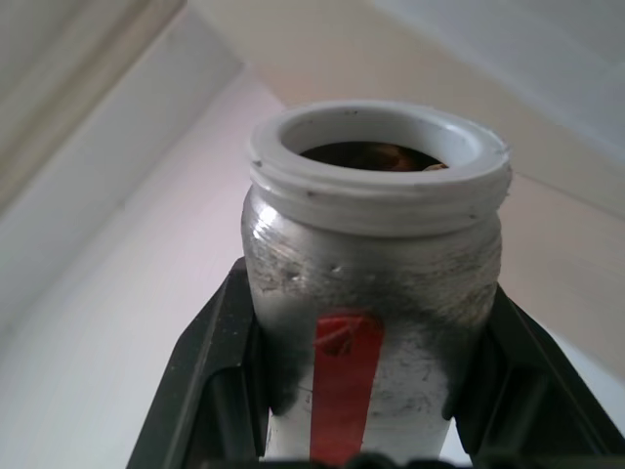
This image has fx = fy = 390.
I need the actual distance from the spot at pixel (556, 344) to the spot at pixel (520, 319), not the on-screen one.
0.7 centimeters.
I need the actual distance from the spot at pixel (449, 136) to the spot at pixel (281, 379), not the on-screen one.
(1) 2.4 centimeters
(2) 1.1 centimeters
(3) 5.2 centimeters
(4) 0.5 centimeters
3
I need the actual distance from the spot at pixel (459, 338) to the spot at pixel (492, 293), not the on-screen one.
1.0 centimeters.
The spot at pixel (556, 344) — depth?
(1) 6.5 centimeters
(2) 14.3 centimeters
1
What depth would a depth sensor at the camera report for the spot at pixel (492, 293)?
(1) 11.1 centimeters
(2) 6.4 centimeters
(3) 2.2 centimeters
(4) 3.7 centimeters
2
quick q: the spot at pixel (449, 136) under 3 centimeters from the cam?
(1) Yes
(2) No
2
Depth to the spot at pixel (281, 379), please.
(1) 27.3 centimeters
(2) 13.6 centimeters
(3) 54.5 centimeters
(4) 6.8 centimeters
4
